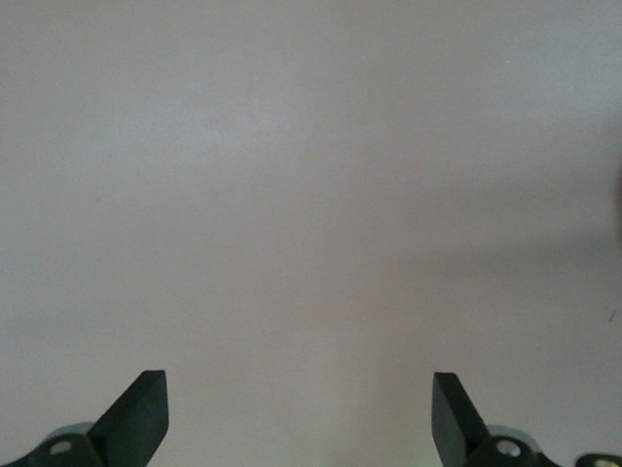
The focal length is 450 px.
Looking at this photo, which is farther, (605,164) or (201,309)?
(201,309)

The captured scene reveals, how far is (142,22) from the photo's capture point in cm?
61.5

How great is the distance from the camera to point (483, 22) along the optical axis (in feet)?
1.862

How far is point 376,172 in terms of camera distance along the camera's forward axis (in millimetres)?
616

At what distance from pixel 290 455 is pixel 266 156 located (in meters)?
0.464

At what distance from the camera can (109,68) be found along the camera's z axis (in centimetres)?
63.1

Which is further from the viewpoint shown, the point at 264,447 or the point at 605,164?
the point at 264,447

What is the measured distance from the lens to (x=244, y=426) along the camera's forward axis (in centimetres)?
70.9

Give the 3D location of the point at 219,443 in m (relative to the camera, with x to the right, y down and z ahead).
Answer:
(-0.145, 0.332, 0.720)

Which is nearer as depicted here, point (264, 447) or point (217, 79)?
point (217, 79)

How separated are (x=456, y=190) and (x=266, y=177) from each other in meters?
0.262

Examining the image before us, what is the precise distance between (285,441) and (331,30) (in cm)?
60.8

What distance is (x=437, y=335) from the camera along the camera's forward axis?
2.131 ft

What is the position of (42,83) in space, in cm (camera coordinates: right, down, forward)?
(-38.0, -21.3, 64.5)

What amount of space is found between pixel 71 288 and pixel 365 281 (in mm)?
447

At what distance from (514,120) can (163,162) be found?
486 mm

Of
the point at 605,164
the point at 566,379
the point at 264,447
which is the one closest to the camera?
the point at 605,164

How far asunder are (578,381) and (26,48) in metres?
0.920

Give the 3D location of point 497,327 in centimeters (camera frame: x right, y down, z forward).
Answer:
(26.8, 13.5, 63.8)

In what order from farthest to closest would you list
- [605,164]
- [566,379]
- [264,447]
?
[264,447] > [566,379] > [605,164]

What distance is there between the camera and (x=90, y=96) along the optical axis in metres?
0.641

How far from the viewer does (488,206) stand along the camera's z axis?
0.608 metres

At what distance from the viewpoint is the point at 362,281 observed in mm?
646
